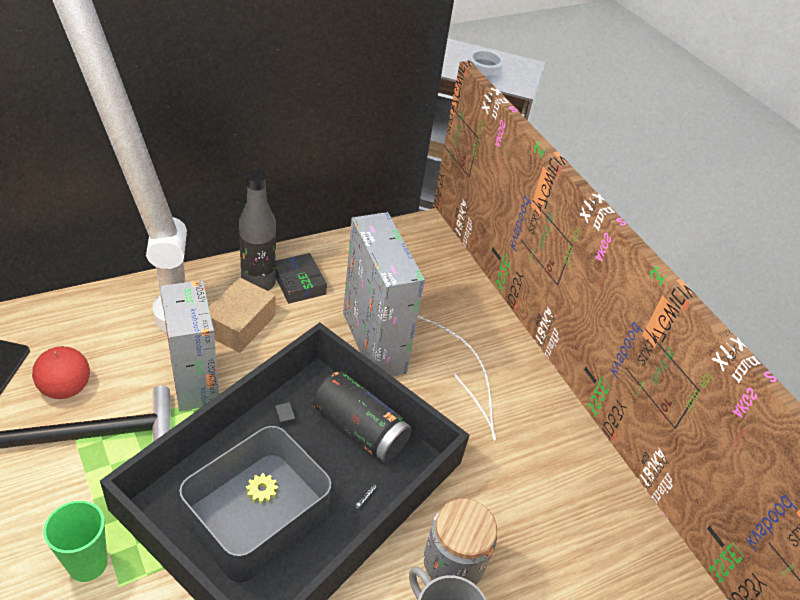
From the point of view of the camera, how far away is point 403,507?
1.050 metres

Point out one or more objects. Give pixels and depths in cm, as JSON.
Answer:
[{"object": "hammer", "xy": [98, 426], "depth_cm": 111.6}, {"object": "cup", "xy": [75, 534], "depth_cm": 98.7}]

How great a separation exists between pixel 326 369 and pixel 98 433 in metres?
0.353

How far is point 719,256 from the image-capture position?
9.387 feet

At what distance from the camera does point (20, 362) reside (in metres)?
1.200

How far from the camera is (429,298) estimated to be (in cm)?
140.9

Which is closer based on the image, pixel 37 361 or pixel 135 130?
pixel 135 130

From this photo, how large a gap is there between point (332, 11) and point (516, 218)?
45.9 centimetres

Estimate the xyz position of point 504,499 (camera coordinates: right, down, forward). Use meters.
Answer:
(0.152, 0.290, 1.138)

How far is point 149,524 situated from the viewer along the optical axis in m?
0.968

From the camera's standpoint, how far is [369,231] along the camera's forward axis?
1187 millimetres

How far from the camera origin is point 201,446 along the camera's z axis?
113.7 centimetres

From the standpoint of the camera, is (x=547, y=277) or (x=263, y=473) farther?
(x=547, y=277)

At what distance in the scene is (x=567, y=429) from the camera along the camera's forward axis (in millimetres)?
1240

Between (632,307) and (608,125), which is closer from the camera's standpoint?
(632,307)

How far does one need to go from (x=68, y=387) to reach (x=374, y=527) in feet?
1.623

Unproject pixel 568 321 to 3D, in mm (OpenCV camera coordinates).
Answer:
(271, 35, 1258)

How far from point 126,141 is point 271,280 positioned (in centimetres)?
40.3
